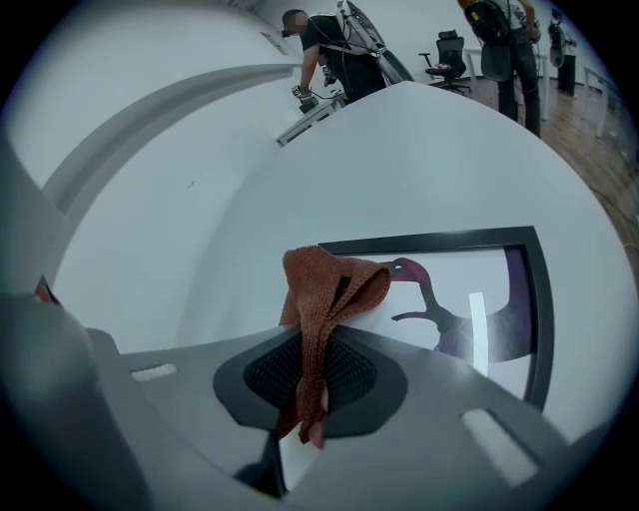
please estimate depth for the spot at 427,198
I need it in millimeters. 124 mm
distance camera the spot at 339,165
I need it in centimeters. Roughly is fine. 25 cm
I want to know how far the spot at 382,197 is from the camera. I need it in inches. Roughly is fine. 6 in
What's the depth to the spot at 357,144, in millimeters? 251 mm
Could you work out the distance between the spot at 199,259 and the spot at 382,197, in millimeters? 757 mm
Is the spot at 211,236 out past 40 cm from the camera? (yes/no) yes
